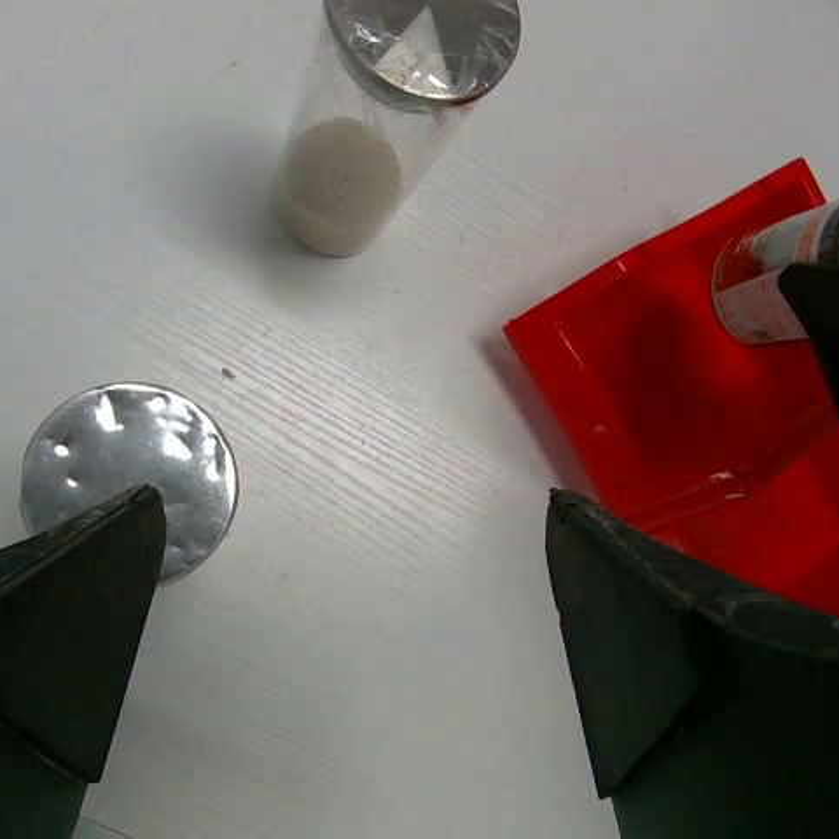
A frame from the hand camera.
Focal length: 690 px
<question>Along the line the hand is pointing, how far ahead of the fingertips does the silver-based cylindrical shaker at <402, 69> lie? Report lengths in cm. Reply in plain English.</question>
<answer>The forward offset of the silver-based cylindrical shaker at <402, 69> from the gripper's fingertips along the tool axis is 14.7 cm.</answer>
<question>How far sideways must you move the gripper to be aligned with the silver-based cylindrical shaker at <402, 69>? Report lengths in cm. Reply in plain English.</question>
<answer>The off-center distance of the silver-based cylindrical shaker at <402, 69> from the gripper centerline is 1.3 cm right.</answer>
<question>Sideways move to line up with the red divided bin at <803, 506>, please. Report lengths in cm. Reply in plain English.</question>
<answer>The arm's lateral step to align the jaws with the red divided bin at <803, 506> is 27.0 cm right.</answer>
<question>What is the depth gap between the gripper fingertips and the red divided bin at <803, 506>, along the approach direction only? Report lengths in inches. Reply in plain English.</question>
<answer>The approach depth from the fingertips to the red divided bin at <803, 506> is about 5.9 in.</answer>
